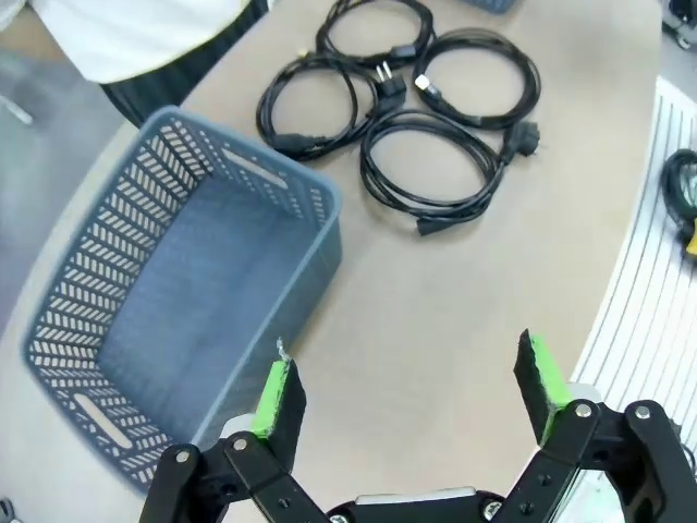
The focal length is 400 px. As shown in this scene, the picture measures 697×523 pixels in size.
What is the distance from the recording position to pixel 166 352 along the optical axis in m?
0.408

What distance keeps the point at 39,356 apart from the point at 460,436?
0.447 meters

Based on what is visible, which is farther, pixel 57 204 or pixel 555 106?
pixel 57 204

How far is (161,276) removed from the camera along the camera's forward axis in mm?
429

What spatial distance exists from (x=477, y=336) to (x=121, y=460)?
0.363 meters

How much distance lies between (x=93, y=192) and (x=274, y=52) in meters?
1.549

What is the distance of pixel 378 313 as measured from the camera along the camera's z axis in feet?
1.321

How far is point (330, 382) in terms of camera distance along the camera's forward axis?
38.9 cm

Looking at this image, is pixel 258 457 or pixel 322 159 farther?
pixel 322 159

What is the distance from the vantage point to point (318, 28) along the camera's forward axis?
20.16 inches

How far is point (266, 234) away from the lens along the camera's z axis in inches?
16.89

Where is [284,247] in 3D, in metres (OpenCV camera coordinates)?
(-0.070, -0.022, 0.423)

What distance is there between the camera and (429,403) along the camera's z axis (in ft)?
1.231

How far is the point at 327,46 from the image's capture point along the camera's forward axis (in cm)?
48.7

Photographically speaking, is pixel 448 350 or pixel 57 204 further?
pixel 57 204

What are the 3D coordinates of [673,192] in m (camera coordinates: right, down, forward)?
(0.576, -0.135, 0.526)

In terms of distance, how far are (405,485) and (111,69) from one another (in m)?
0.666

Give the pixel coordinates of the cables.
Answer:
[420,85]
